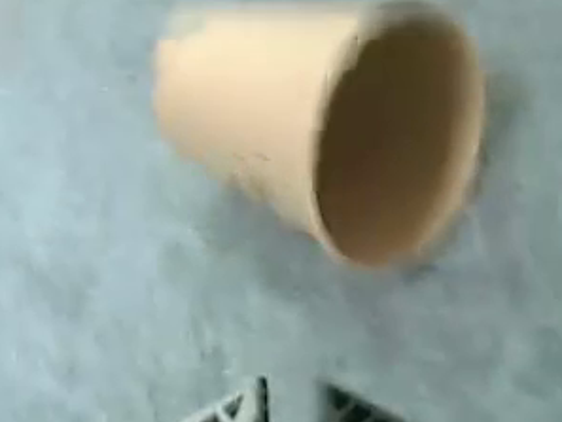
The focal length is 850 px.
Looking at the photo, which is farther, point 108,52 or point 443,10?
point 108,52

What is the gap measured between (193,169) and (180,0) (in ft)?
0.316

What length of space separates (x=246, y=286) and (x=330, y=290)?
29mm

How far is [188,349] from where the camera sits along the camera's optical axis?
0.273 m

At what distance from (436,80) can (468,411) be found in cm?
9.9

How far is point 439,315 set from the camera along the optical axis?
9.71 inches

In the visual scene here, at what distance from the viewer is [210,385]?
0.860 ft

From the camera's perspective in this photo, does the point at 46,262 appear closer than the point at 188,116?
No

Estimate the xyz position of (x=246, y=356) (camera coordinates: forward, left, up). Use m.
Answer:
(0.263, 0.010, -0.045)

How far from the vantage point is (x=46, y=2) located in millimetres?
411

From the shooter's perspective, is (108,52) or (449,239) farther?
(108,52)

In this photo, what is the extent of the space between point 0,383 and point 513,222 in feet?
0.581

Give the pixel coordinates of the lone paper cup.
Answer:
(320, 131)

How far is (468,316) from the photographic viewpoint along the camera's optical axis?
243 mm

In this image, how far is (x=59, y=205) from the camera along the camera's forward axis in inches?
13.08

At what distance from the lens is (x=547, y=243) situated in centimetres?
24.7

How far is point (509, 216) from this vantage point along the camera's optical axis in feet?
0.843

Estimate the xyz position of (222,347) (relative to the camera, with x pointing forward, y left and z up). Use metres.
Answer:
(0.268, 0.018, -0.043)
